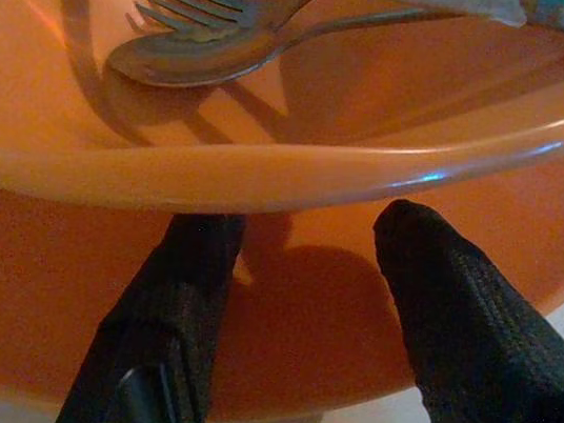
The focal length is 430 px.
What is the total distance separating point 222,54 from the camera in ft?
0.411

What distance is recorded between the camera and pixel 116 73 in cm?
12.4

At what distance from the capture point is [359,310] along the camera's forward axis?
0.308ft

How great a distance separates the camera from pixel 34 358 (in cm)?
7.6

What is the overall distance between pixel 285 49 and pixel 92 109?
0.058m

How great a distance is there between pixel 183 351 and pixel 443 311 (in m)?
0.042

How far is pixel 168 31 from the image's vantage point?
0.435 feet

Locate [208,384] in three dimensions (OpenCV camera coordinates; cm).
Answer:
(-1.2, 2.8, 6.9)

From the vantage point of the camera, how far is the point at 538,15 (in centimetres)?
6.9

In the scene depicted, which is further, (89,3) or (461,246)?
(89,3)

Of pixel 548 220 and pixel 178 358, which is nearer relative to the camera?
pixel 178 358

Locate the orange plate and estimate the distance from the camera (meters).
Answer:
[24,293], 0.085 meters

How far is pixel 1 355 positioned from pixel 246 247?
55mm

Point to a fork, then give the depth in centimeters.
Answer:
(215, 11), 13.2 centimeters

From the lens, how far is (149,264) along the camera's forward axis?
2.79 inches

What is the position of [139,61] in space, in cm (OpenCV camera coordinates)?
(-4.3, -4.5, 12.4)

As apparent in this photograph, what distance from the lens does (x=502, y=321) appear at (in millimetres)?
63

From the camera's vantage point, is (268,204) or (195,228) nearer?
(268,204)
